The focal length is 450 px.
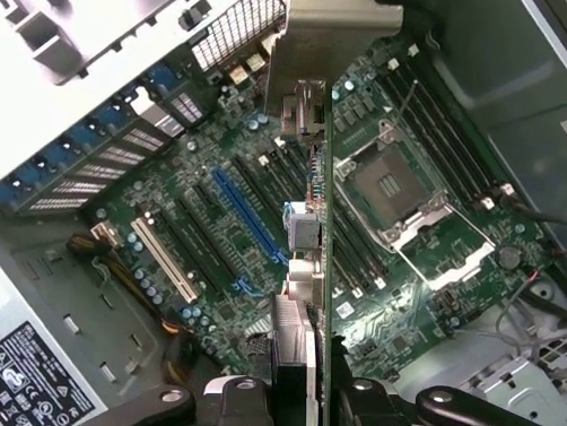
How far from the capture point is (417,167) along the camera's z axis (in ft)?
1.289

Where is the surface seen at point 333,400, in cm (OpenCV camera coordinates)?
(1.3, 4.9, 11.5)

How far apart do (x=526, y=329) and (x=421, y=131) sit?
8.30 inches

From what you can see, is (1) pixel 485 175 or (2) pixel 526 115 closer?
(2) pixel 526 115

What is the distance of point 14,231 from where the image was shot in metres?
0.279

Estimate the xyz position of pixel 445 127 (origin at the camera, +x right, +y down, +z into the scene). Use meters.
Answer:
(0.141, -0.075, 0.391)

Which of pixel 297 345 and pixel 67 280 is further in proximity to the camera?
pixel 67 280

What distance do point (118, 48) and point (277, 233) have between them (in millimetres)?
224

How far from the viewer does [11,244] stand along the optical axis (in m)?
0.269

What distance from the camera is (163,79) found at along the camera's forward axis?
0.276 meters

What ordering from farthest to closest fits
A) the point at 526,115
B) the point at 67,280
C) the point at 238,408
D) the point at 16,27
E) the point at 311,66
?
the point at 16,27 → the point at 526,115 → the point at 67,280 → the point at 311,66 → the point at 238,408

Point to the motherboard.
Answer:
(439,274)

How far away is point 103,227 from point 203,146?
11.0cm

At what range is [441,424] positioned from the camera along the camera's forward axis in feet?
0.316

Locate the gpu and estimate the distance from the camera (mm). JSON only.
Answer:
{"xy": [325, 228], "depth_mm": 128}

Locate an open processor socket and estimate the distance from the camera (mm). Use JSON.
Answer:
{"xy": [394, 183], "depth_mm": 393}

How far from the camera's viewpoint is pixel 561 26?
0.807 feet

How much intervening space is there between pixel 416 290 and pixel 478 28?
215mm

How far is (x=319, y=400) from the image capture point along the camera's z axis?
118 mm

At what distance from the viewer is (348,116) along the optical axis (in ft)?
1.269
